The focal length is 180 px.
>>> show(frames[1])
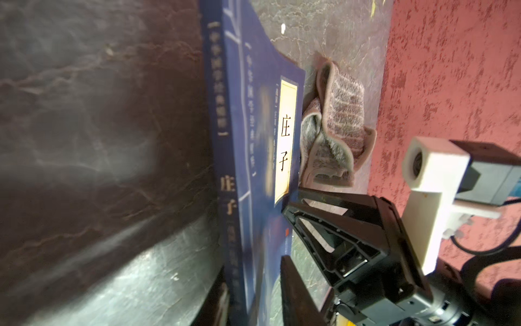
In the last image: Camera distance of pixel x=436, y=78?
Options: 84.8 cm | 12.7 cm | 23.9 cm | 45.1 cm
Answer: 45.1 cm
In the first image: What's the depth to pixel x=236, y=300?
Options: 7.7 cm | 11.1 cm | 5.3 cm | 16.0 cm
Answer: 7.7 cm
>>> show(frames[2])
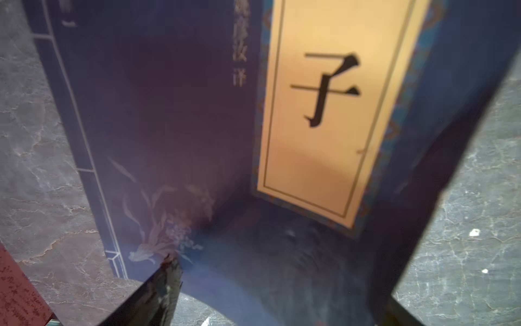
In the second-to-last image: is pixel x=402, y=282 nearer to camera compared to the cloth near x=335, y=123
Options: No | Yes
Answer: Yes
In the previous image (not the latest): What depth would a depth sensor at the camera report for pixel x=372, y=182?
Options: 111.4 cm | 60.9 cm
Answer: 60.9 cm
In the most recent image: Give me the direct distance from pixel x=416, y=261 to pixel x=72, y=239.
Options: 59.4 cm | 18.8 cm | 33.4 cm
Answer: 33.4 cm
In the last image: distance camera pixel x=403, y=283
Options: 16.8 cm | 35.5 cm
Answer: 16.8 cm
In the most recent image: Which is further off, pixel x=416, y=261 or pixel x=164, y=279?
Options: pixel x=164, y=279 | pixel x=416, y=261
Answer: pixel x=416, y=261
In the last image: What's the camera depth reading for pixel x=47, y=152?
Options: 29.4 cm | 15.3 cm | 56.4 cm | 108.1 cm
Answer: 15.3 cm
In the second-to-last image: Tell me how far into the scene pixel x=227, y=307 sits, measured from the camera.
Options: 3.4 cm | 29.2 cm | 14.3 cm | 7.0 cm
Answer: 7.0 cm
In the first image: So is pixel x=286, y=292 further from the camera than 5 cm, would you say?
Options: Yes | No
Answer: Yes
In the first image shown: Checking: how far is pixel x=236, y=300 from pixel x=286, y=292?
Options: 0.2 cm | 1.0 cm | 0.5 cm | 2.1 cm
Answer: 2.1 cm
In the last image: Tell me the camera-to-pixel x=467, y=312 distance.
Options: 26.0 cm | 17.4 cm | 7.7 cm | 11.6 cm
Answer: 17.4 cm
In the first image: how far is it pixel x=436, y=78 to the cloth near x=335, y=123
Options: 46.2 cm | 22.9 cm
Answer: 46.2 cm
